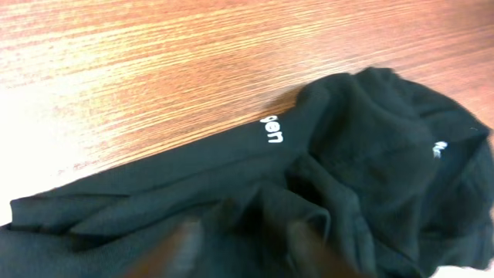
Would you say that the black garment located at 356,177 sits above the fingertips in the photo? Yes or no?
yes

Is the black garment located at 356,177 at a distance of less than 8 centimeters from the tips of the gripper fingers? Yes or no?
no

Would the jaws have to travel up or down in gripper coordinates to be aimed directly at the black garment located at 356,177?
down

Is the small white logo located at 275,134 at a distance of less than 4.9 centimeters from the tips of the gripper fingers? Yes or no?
no

